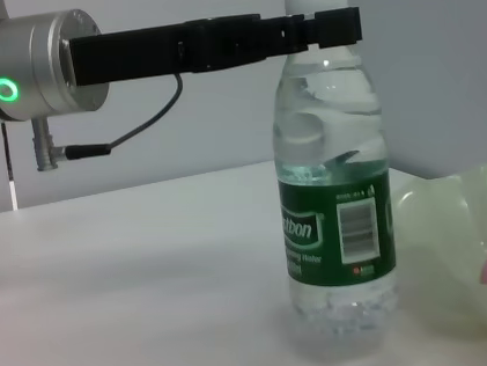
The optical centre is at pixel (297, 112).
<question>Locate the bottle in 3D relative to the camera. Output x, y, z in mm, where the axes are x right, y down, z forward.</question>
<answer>(17, 13, 377)</answer>
